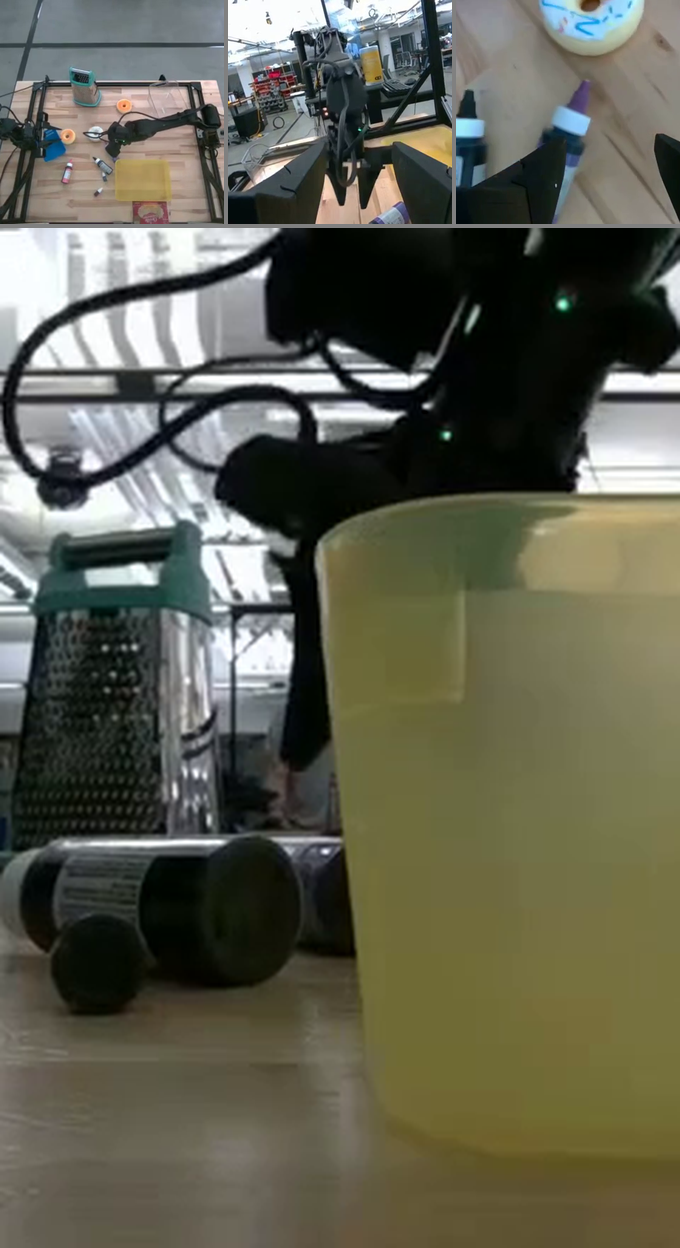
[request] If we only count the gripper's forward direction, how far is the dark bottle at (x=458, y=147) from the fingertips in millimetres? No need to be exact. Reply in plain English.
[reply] 37 mm more.
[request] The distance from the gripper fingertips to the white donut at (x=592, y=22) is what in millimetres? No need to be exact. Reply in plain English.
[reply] Something like 90 mm.
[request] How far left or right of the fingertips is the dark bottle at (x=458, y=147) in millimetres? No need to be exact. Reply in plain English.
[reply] Around 114 mm left.
